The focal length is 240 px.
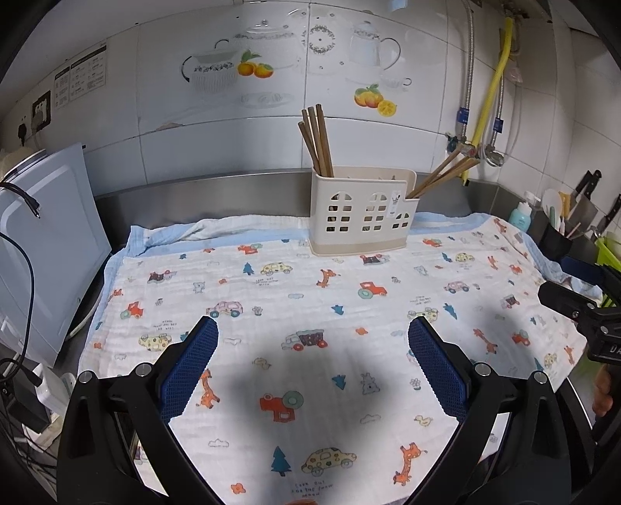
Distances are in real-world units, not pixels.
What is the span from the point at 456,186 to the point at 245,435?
2.250ft

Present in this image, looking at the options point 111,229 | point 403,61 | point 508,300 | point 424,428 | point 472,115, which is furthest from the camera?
point 472,115

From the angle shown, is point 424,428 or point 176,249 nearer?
point 424,428

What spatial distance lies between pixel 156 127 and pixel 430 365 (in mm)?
519

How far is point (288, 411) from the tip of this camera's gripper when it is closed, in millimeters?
148

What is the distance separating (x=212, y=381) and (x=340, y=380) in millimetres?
142

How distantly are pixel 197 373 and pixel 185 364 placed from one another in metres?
0.011

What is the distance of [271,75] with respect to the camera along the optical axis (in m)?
0.345

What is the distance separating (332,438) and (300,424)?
3.4 centimetres

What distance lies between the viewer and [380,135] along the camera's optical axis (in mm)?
459

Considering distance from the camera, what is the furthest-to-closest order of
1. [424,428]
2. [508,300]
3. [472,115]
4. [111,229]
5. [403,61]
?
[472,115] > [111,229] > [403,61] > [508,300] > [424,428]

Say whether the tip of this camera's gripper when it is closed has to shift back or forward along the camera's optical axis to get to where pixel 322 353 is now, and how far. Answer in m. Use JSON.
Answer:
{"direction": "forward", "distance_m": 0.134}

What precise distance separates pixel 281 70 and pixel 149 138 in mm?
284

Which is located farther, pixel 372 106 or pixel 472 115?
pixel 472 115

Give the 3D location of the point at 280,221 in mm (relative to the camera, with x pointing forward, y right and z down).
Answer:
(472, -66, -60)

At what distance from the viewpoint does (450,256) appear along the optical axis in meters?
0.434

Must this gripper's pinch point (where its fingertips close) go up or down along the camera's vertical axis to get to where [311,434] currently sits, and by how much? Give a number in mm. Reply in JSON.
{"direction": "down", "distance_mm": 143}

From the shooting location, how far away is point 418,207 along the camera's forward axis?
0.557m

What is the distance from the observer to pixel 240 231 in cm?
45.0

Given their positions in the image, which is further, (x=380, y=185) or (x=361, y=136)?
(x=361, y=136)

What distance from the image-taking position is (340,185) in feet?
1.124

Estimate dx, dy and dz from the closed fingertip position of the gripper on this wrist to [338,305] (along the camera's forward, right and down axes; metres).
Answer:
(0.198, 0.036, 0.040)

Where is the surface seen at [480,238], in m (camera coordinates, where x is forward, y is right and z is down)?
(0.510, 0.433, -0.034)

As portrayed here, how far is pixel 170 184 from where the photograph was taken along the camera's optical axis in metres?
0.392

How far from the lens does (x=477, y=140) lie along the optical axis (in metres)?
0.479

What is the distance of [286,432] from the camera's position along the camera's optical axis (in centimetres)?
18.2

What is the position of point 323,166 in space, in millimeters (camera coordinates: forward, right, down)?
(325, 14, -120)
